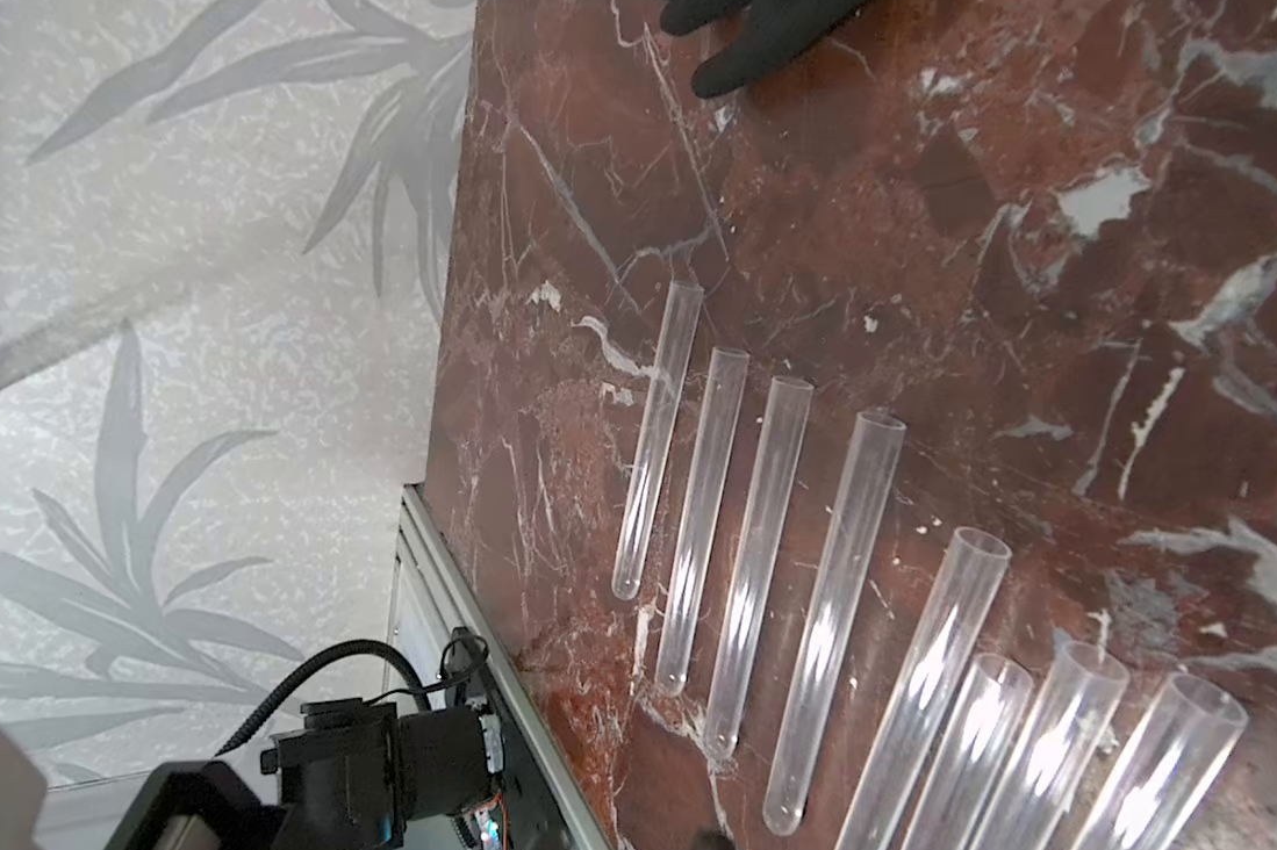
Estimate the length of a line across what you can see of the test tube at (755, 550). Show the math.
Real span ≈ 15.8 cm
Endpoints: (711, 757), (793, 378)
Span in the image = √((793 − 711)² + (757 − 378)²) = 388 px
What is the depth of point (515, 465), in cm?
53.6
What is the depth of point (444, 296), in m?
0.675
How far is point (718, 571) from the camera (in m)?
0.332
